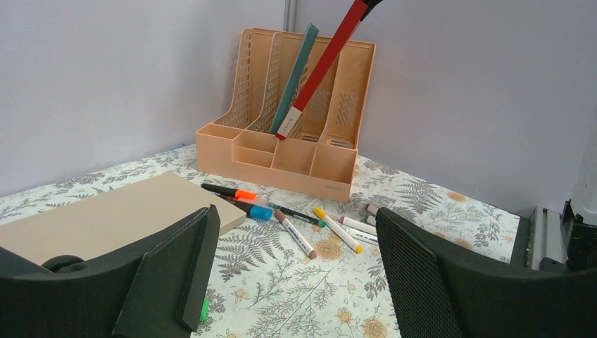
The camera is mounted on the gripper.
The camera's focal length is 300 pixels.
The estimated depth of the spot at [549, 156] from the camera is 635 millimeters.
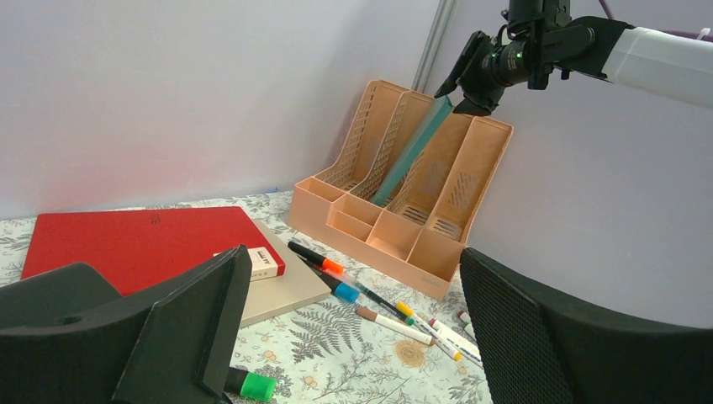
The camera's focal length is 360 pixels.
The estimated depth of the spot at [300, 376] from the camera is 431 millimeters.
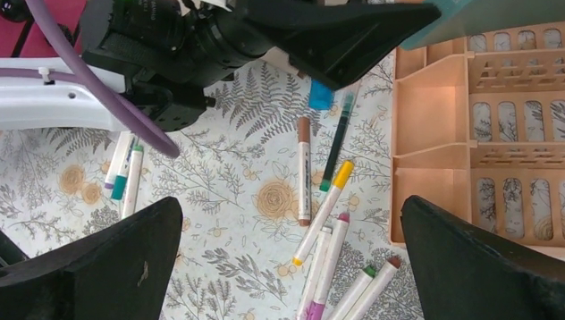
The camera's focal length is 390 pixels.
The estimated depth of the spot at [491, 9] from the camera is 225 millimeters.
